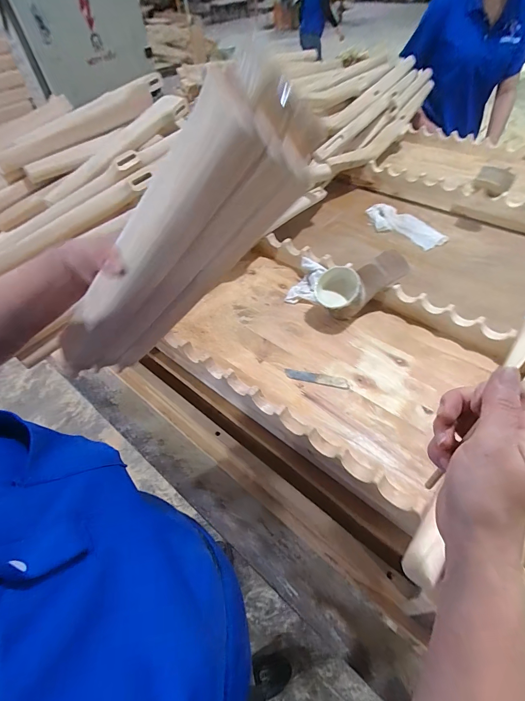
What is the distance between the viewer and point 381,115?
102.3 centimetres

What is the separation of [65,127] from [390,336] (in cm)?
80.6

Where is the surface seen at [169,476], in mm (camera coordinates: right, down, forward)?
(-178, 242, 651)

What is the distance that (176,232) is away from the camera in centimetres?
28.7

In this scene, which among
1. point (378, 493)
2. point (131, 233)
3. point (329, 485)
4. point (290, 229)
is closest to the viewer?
point (131, 233)

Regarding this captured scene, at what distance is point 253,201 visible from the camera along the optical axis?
277 mm

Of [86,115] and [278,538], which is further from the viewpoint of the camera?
[86,115]

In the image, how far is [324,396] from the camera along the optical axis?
0.53m

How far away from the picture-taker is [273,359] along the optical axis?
0.58 m

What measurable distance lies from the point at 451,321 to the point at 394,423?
213mm

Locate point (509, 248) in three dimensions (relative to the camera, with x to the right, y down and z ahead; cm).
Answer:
(57.3, -23.5, 78.7)

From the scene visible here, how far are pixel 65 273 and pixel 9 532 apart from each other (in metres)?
0.27

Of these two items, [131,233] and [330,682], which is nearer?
[131,233]

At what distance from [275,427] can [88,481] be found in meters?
0.27

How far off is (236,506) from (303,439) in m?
0.25

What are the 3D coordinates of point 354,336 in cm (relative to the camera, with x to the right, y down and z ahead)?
(16.3, -2.3, 60.1)

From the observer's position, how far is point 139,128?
2.637 feet

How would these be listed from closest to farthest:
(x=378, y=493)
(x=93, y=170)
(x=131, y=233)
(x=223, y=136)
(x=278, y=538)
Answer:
(x=223, y=136) < (x=131, y=233) < (x=378, y=493) < (x=278, y=538) < (x=93, y=170)

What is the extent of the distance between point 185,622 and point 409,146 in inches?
52.47

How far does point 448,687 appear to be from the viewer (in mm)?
186

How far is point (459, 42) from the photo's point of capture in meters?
1.21

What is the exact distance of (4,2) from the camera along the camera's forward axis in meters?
1.16

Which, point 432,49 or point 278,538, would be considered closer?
point 278,538
